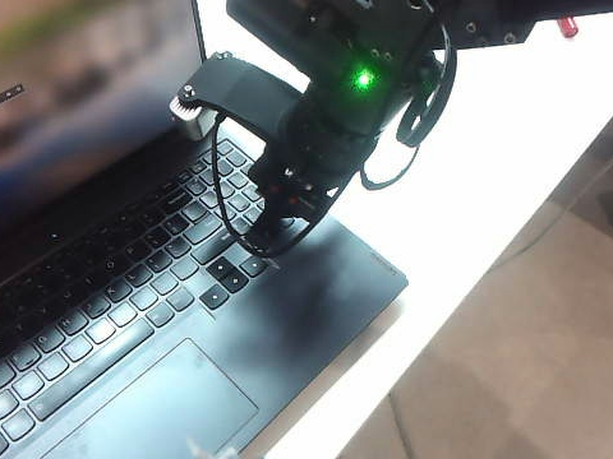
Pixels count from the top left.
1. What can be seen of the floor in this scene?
The floor is brownish and appears to be tiled.
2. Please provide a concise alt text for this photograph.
A black robotic arm with a lit green indicator reaches over the keyboard of an open laptop.
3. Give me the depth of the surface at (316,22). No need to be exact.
30 cm
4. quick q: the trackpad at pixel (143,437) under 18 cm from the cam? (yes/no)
no
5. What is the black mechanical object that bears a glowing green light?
It appears to be part of a robotic arm.
